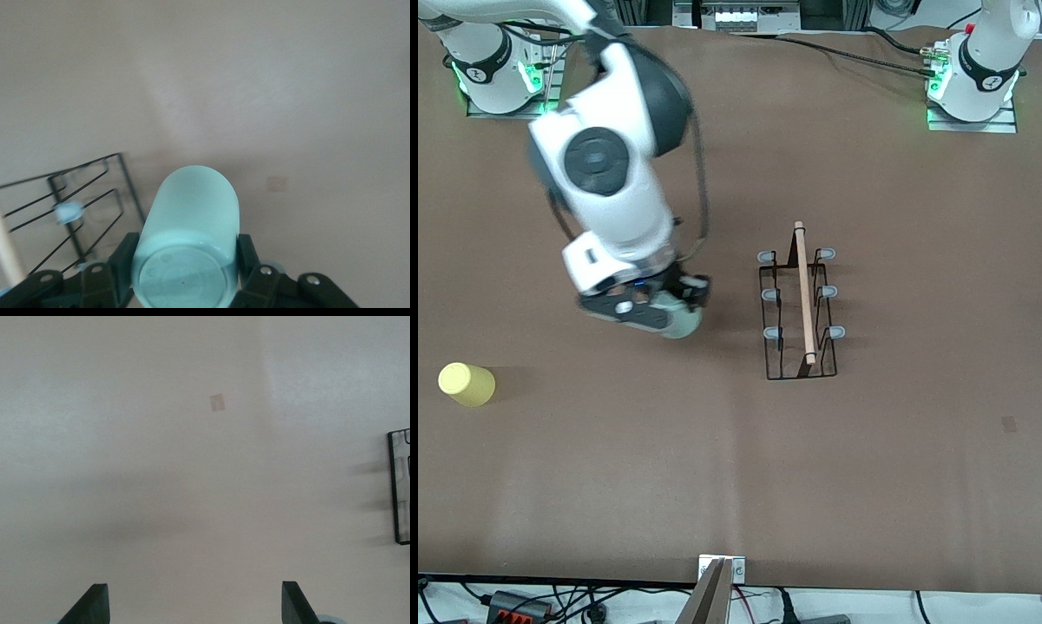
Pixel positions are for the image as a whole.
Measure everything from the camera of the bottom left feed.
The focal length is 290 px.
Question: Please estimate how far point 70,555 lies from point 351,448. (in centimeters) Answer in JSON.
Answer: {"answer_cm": 60.0}

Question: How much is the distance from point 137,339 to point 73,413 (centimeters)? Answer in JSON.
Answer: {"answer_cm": 18.3}

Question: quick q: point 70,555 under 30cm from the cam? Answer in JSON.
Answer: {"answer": false}

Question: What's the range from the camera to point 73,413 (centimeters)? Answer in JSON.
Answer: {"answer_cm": 56.5}

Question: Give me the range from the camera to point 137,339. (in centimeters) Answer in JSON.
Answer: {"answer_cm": 53.9}

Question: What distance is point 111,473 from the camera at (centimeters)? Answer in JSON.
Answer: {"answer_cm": 57.9}

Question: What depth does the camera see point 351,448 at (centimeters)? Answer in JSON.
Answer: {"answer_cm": 54.8}

